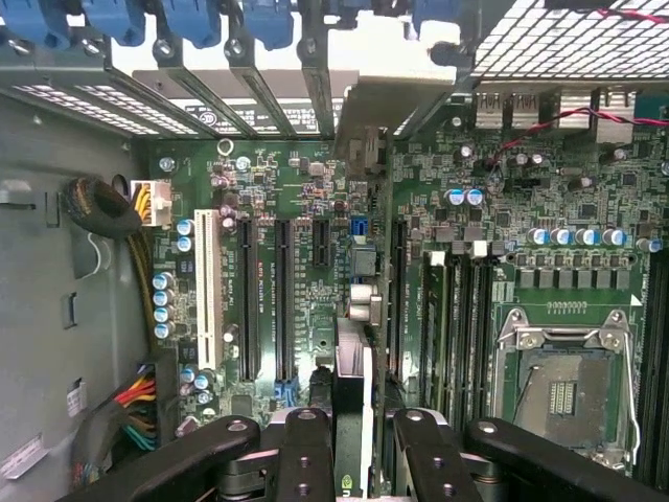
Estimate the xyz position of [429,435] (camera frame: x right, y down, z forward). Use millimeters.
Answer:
(22, 42, 96)

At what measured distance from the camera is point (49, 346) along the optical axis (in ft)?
0.53

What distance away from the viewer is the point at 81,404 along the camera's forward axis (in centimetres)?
18.0

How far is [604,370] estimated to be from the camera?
0.23 m

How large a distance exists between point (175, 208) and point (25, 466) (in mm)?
131

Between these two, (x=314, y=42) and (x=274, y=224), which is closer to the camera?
(x=314, y=42)

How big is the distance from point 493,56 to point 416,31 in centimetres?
7.1

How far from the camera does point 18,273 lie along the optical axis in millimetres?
146

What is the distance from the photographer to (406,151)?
0.22 meters

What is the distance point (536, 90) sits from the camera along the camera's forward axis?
19.3 cm

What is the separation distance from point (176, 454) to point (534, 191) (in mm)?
210

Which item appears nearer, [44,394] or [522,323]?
[44,394]

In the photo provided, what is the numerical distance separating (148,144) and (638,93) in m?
0.25

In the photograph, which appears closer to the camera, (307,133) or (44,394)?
(44,394)

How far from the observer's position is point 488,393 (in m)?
0.23

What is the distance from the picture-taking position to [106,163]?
0.20 meters

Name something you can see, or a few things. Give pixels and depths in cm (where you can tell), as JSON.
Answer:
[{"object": "green motherboard", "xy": [304, 200], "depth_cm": 22.4}, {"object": "gpu", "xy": [352, 366]}, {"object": "CPU socket", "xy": [563, 388], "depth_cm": 23.0}]

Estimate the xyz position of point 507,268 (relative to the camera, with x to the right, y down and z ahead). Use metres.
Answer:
(0.095, 0.007, 0.225)
